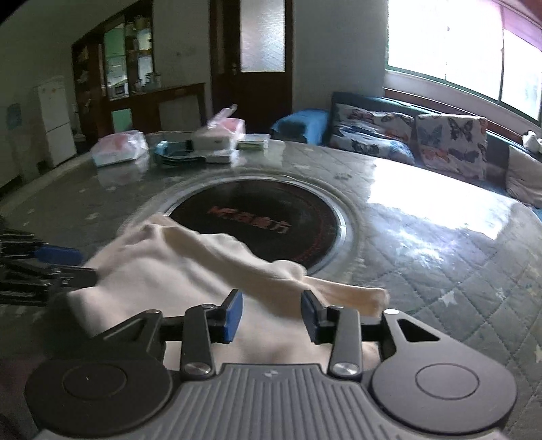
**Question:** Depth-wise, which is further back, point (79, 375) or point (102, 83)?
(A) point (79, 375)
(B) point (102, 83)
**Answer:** B

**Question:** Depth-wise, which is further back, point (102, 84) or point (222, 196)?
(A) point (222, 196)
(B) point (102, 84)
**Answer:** B

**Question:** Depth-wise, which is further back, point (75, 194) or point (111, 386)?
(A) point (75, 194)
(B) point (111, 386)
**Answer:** A

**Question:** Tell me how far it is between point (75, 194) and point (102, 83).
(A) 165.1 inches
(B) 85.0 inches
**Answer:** A

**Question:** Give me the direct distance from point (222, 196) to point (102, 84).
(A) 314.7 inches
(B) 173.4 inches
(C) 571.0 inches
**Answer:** B

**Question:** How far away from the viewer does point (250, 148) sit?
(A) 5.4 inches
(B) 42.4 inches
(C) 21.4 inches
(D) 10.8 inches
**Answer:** C

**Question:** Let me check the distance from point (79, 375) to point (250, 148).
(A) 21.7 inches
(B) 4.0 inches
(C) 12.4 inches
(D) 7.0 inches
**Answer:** A

